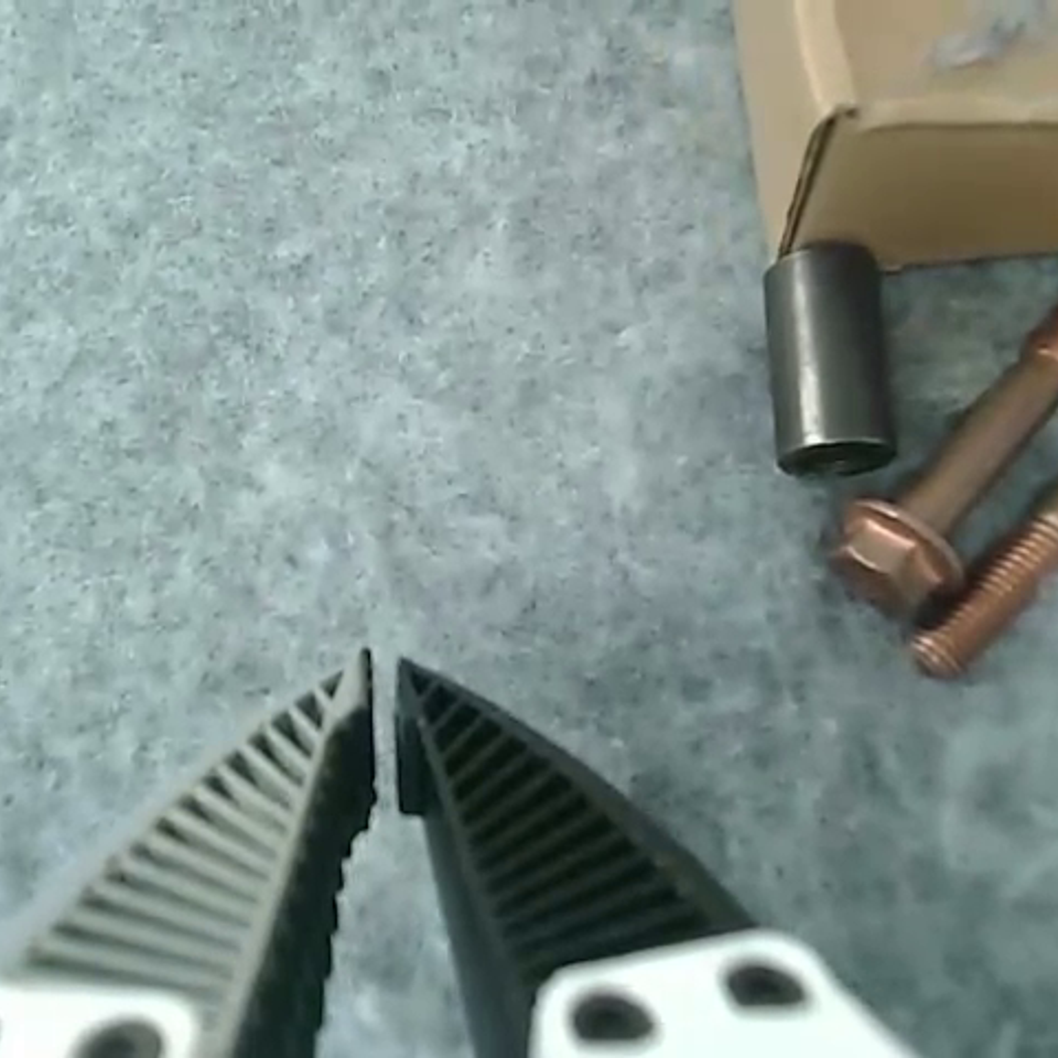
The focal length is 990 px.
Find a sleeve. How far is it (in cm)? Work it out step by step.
Position in the image: (823, 358)
Edges: (819, 241), (837, 474)
Apparent size = sqrt((837 - 819)^2 + (474 - 241)^2) = 234 px
True size: about 3.7 cm
Distance from the camera = focal length * true size / apparent size = 990 * 3.7 / 234 = 15.7 cm
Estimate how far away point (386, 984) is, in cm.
15.1
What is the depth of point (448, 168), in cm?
18.6
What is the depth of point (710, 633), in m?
0.15
